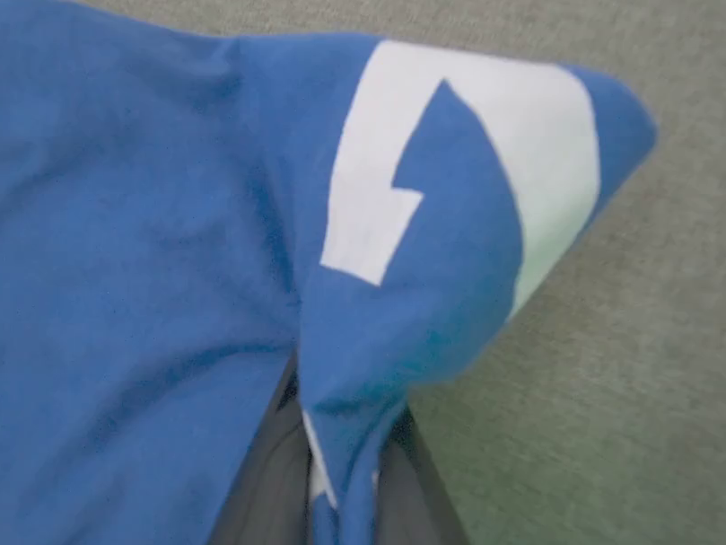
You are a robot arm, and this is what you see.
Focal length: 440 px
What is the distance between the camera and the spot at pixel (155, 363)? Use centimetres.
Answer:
10.7
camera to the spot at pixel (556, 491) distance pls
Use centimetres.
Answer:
10.9
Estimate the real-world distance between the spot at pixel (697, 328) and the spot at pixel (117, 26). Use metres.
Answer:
0.175
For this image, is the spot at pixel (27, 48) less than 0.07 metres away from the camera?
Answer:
nope
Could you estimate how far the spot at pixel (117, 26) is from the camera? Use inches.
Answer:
4.8
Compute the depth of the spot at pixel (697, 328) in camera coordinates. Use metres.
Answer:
0.112
